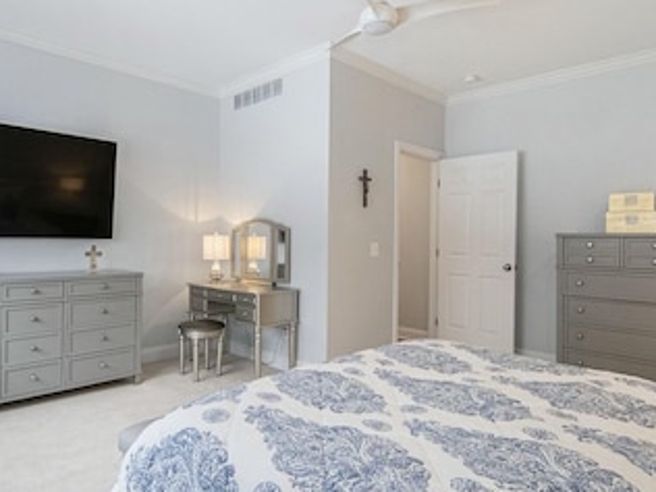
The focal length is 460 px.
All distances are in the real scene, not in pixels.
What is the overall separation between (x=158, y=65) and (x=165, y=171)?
0.97 m

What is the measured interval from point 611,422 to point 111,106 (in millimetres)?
4112

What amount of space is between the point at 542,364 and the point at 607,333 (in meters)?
2.14

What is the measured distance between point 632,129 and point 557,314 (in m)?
1.71

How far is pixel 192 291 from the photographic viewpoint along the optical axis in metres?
4.29

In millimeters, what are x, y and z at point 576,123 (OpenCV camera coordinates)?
(2224, -1137, 4530)

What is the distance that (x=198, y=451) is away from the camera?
1.21 meters

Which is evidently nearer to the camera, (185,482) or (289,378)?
(185,482)

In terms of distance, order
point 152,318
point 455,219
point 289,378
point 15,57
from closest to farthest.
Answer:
point 289,378 < point 15,57 < point 152,318 < point 455,219

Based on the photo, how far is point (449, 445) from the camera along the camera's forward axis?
4.17ft

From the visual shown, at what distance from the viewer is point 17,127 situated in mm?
3217

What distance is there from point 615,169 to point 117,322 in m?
4.45

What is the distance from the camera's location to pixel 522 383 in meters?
1.88

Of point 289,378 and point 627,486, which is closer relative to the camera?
point 627,486

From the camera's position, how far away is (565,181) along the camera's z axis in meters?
4.60

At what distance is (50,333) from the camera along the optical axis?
3.11m

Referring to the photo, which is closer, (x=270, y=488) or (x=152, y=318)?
(x=270, y=488)

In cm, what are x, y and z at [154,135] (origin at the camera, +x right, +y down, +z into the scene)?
(-170, -106, 422)

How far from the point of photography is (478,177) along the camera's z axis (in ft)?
16.1

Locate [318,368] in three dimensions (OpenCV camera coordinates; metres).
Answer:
(-0.06, 0.51, 1.92)

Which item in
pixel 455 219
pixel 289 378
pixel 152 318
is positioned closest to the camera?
pixel 289 378

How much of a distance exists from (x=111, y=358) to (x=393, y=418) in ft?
9.19

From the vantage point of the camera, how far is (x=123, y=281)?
11.4ft
